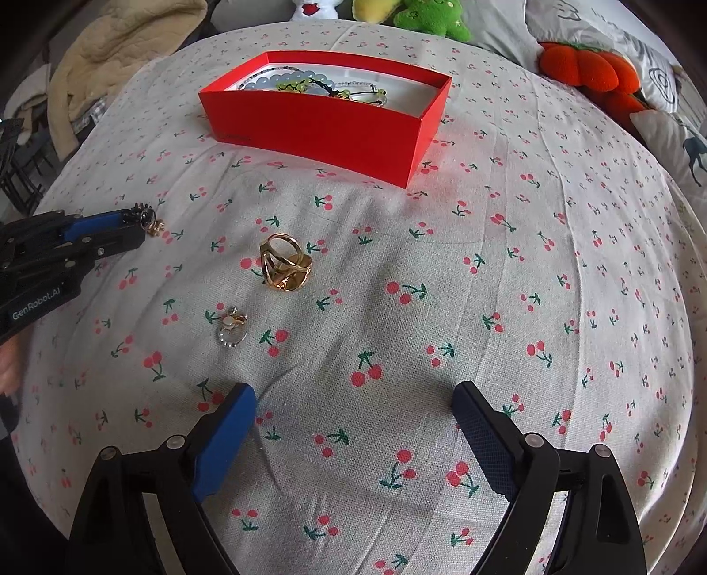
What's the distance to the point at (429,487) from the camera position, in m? About 0.090 m
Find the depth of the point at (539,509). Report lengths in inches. About 1.6 in
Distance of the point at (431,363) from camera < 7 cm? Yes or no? No
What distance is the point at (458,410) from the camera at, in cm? About 10.1 cm
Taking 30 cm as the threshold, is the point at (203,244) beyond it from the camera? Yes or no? No
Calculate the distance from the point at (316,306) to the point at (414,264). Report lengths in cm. About 5.3 cm
